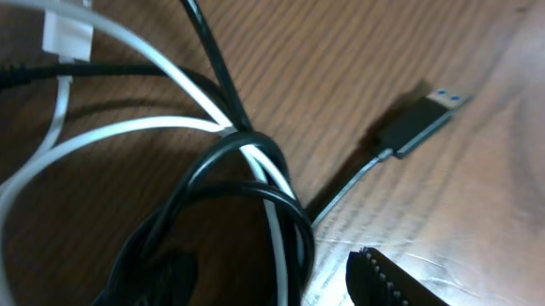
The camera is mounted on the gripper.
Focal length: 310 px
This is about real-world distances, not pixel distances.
Question: what is distance between the spot at (340, 170) and the spot at (466, 233)
Answer: approx. 64 mm

Question: Say how far the spot at (416, 91) is from the spot at (124, 67).
Answer: approx. 121 mm

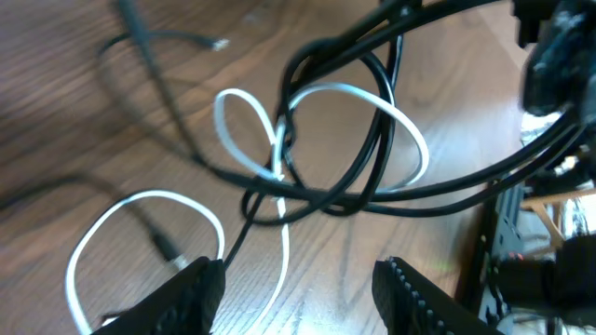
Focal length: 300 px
Question: what is distance between the spot at (534, 317) and the spot at (266, 211)
Answer: approx. 374 mm

Question: Say how far the spot at (57, 299) is from the spot at (540, 310).
Answer: approx. 474 mm

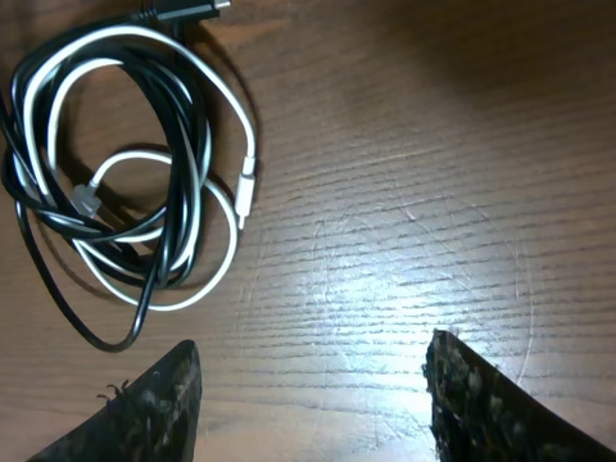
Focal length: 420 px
Question: what is distance between the spot at (238, 87) and the spot at (194, 386)
Answer: approx. 118 mm

Question: Say how far the spot at (53, 240) is from the spot at (204, 303).
Answer: approx. 91 mm

